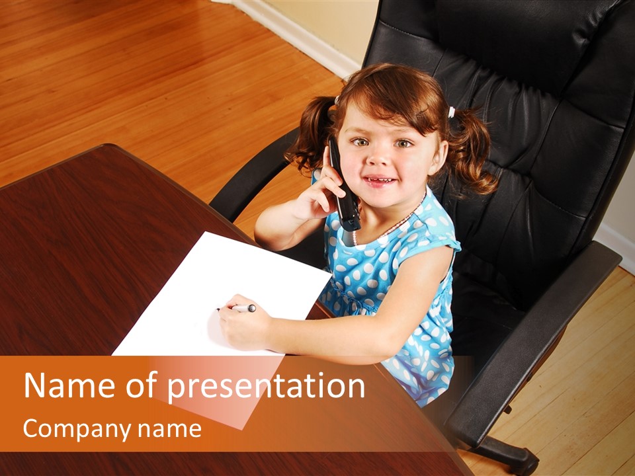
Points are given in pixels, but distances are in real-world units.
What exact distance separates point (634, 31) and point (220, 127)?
1699 mm

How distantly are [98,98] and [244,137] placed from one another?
0.64 m

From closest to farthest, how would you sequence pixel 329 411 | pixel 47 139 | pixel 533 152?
pixel 329 411, pixel 533 152, pixel 47 139

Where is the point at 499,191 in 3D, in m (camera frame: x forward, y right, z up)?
(1.28, 0.35, 0.09)

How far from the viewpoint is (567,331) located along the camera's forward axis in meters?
1.85

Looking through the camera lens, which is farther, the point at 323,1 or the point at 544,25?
the point at 323,1

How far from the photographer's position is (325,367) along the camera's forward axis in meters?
0.89

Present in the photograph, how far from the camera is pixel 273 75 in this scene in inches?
107

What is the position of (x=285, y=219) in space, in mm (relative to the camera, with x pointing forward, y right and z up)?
(1222, -59, 34)

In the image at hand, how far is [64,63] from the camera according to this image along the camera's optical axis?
2773 millimetres

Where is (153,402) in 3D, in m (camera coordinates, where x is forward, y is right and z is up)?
(0.84, -0.21, -0.21)

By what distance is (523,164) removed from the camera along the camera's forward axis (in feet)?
4.04

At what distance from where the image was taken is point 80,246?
3.36 feet

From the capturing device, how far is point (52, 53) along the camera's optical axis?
2832 millimetres

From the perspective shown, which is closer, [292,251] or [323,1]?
[292,251]

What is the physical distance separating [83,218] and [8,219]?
0.39 feet

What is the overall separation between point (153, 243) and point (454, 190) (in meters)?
0.62

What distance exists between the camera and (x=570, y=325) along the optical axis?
1865 millimetres

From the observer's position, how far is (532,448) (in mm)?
1589

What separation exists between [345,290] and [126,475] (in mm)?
602

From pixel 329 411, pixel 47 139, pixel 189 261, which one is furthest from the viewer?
pixel 47 139

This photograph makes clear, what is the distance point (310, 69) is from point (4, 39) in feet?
4.50

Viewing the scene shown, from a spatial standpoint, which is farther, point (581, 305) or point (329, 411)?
point (581, 305)
